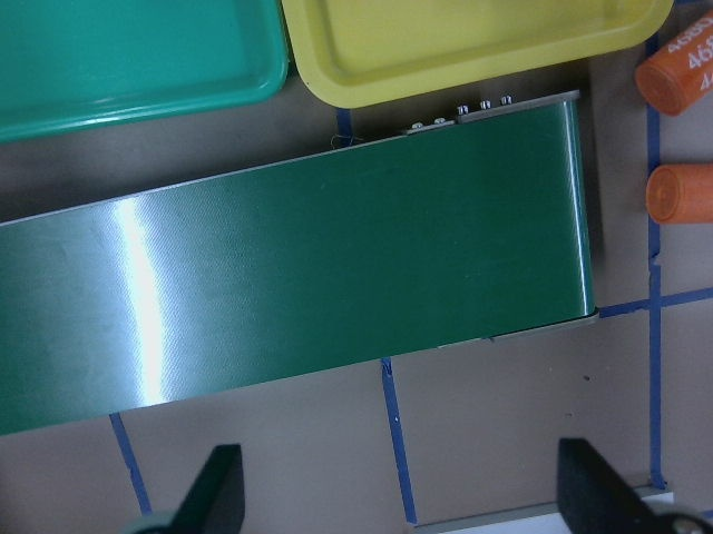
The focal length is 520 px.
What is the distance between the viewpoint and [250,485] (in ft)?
1.593

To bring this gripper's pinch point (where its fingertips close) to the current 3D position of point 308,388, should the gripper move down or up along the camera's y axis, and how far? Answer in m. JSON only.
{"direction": "down", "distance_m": 0.050}

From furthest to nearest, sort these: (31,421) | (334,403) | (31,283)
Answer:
1. (334,403)
2. (31,421)
3. (31,283)

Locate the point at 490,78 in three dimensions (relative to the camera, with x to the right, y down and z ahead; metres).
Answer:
(0.093, -0.133, 0.366)

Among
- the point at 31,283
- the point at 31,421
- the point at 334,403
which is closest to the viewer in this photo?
the point at 31,283

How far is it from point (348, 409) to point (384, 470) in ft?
0.240

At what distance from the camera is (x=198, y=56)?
37.8cm

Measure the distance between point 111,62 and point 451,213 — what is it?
26.9 cm

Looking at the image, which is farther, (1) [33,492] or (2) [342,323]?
(1) [33,492]

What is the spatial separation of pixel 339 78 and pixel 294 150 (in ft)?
0.214

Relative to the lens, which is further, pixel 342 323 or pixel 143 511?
pixel 143 511

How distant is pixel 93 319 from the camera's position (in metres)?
0.361

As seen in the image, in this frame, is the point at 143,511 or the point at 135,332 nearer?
the point at 135,332

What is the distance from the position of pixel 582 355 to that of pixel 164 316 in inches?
13.79

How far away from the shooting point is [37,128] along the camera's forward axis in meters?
0.365

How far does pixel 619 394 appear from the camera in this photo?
1.548ft

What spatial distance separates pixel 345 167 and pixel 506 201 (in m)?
0.110

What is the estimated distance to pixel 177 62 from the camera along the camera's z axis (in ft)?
1.242

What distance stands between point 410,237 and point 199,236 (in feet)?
0.465

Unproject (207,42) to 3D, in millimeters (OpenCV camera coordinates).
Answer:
(-110, -163, 375)

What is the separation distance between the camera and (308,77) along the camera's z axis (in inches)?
14.10

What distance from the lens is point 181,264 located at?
1.157ft

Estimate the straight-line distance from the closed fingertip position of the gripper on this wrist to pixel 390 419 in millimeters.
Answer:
321

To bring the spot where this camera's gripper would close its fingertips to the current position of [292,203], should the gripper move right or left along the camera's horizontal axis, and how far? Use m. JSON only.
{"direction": "left", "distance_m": 0.056}

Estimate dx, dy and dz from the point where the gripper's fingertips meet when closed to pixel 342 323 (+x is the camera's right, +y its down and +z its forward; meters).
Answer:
(-0.023, -0.018, 0.206)

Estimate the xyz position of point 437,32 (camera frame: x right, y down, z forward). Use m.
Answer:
(0.057, -0.172, 0.380)

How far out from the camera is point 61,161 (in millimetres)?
397
